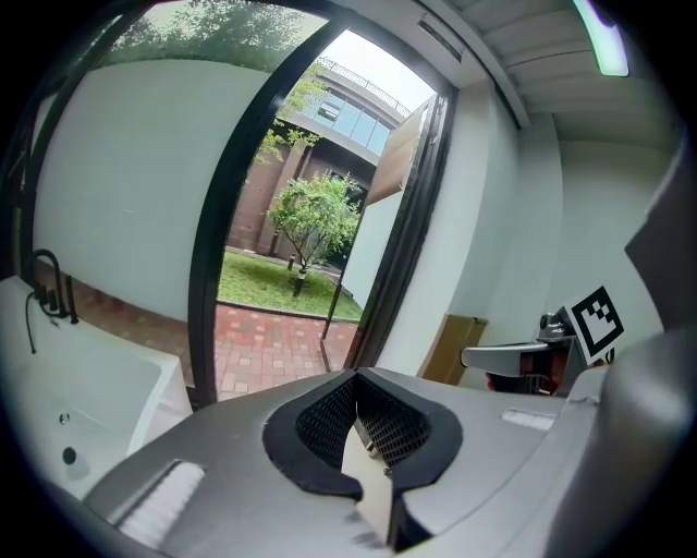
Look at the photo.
Please identify which of the surface at x=237, y=237 and the door at pixel x=388, y=202 is nearest the camera.
Options: the surface at x=237, y=237 | the door at pixel x=388, y=202
=> the door at pixel x=388, y=202
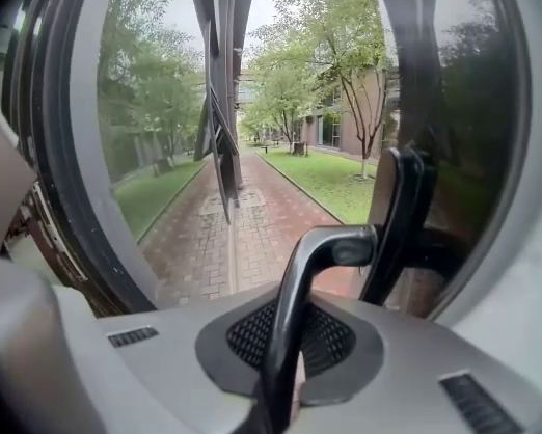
Please identify which of the surface at x=348, y=172 and the surface at x=245, y=194 is nearest the camera.
Options: the surface at x=245, y=194 | the surface at x=348, y=172
=> the surface at x=245, y=194
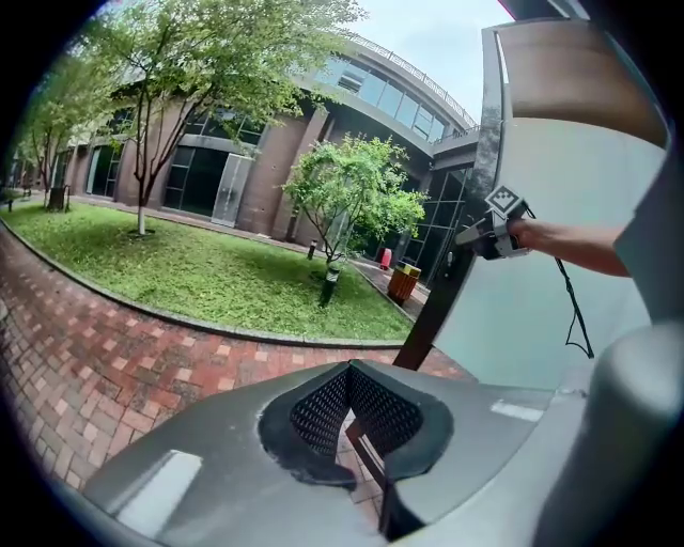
Please identify which of the surface at x=431, y=371 and the surface at x=364, y=295 is nearest the camera.
Options: the surface at x=431, y=371 | the surface at x=364, y=295
=> the surface at x=431, y=371
